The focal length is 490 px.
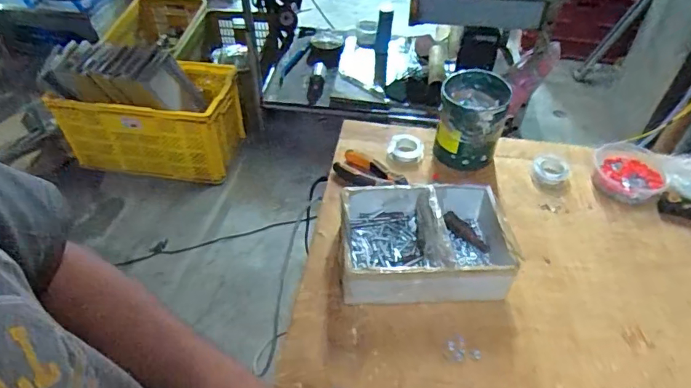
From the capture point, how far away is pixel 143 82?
184.6 centimetres

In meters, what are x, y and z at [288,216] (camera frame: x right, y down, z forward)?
(-0.208, 0.083, 1.767)

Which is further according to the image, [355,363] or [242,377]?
[355,363]

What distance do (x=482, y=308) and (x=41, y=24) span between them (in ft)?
8.204

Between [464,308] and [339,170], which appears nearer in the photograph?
[464,308]

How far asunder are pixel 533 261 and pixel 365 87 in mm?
1349

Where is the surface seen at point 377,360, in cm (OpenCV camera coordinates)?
(4.0, 20.7, 60.8)

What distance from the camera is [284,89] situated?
1.957 m

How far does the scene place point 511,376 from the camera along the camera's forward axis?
590 mm

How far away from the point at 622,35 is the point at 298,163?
1.616 metres

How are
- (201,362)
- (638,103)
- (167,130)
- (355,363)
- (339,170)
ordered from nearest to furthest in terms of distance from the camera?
(201,362) < (355,363) < (339,170) < (167,130) < (638,103)

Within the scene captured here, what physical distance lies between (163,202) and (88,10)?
1.004 metres

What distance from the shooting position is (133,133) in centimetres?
179.1

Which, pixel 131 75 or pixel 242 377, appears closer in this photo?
pixel 242 377

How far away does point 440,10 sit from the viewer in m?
1.569

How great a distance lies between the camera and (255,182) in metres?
1.927

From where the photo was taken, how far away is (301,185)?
6.223ft

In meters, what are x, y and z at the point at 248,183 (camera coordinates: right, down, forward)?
(-0.387, -0.041, 1.933)

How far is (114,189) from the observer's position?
2.008m

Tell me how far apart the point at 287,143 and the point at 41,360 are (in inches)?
70.39

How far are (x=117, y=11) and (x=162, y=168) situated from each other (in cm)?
83.9

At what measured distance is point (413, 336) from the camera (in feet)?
2.042

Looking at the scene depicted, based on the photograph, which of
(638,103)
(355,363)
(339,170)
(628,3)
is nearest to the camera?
(355,363)
